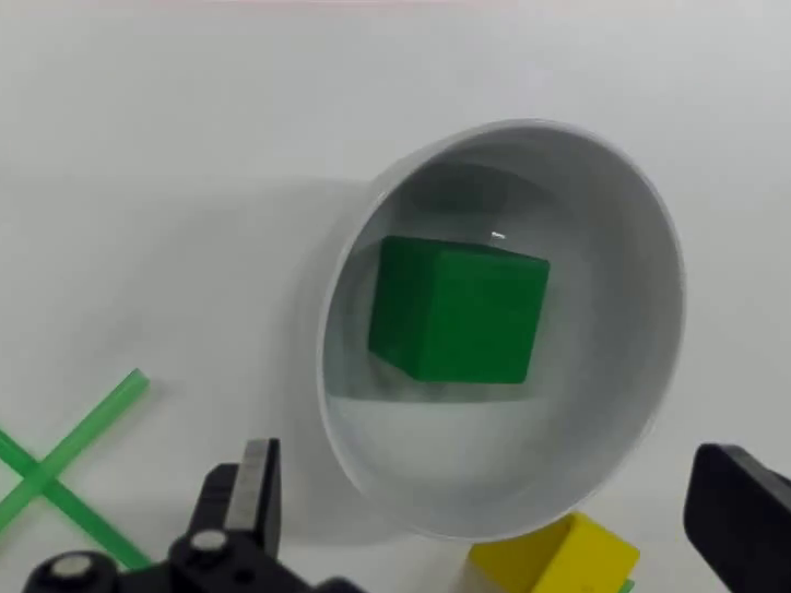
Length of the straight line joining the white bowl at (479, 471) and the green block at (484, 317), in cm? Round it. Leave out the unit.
9
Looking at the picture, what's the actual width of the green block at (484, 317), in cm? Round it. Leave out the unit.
7
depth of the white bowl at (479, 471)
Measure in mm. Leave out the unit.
349
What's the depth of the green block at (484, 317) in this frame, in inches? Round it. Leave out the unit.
11
